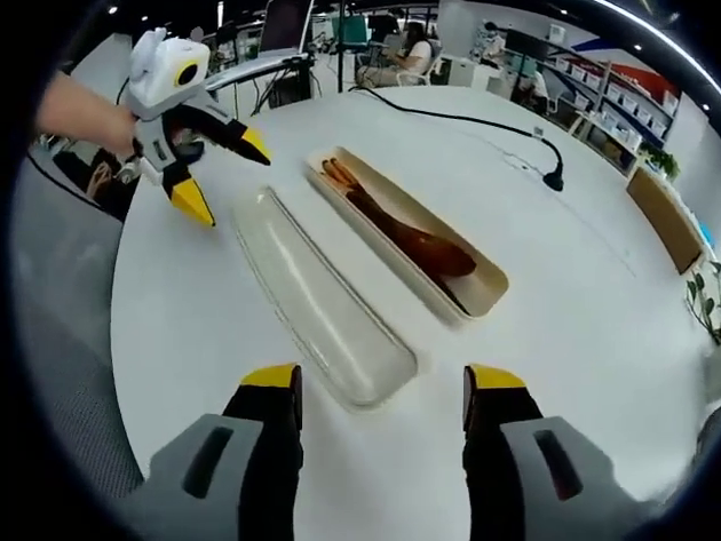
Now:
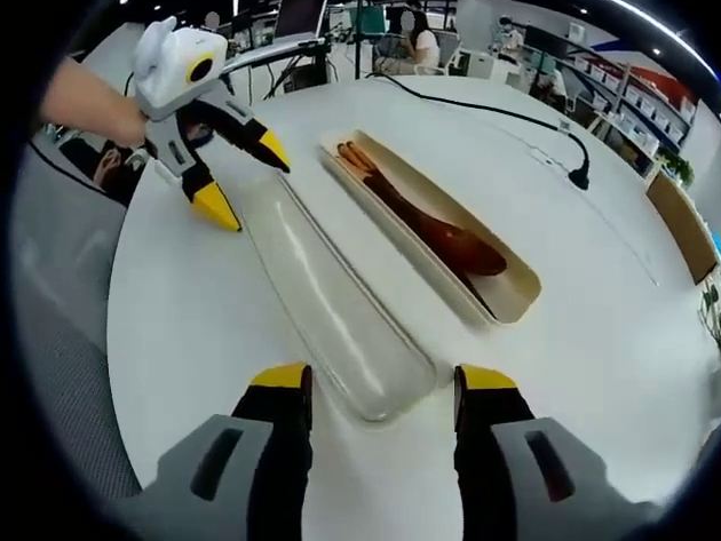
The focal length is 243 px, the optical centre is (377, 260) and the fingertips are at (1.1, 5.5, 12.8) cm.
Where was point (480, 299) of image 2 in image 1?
[452, 297]
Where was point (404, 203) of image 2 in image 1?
[382, 214]
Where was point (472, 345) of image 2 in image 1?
[447, 338]
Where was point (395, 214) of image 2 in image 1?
[374, 225]
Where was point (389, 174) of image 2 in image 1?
[370, 188]
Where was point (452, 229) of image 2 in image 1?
[425, 235]
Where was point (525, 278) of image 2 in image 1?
[494, 277]
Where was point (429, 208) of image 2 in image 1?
[406, 218]
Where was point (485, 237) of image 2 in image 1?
[457, 242]
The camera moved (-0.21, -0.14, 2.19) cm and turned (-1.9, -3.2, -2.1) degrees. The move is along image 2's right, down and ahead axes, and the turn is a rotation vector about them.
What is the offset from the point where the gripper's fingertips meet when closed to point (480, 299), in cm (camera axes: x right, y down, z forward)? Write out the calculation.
In image 1: (452, 297)
Lens distortion: too large to triangulate
Estimated depth: about 13.9 cm
Right of the camera: about 6.3 cm
Down from the camera: about 2.4 cm
Offset = (right, down, depth) - fingertips = (6.3, 2.4, 13.9) - (1.1, 5.5, 12.8) = (5.2, -3.1, 1.1) cm
If I closed now, would that point be between the fingertips? no
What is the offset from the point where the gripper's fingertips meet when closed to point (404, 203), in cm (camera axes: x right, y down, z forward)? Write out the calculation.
In image 1: (382, 214)
Lens distortion: small
Without the rotation = (382, 214) rotated by (1.9, 3.2, 2.1) degrees = (398, 206)
Shift in x = 398 - 404 = -6 px, too small to triangulate
Estimated depth: about 18.3 cm
Right of the camera: about 2.1 cm
Down from the camera: about -4.5 cm
Offset = (right, down, depth) - fingertips = (2.1, -4.5, 18.3) - (1.1, 5.5, 12.8) = (1.0, -10.0, 5.5) cm
If I closed now, would that point be between the fingertips? no
